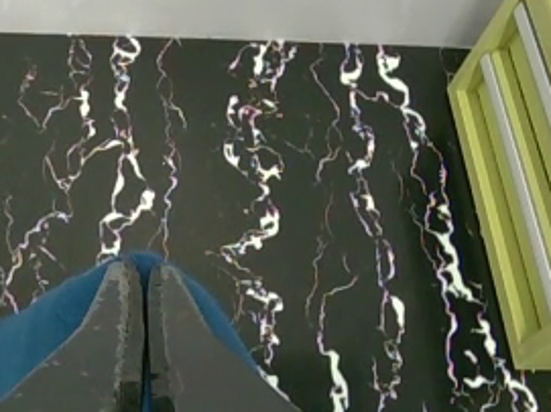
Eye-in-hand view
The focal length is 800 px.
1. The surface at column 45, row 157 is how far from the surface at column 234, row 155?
168 millimeters
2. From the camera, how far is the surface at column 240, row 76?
761 millimeters
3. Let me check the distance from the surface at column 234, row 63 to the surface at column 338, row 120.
113 millimeters
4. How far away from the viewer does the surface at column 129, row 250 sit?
650 millimeters
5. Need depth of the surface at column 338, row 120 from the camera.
753 millimeters
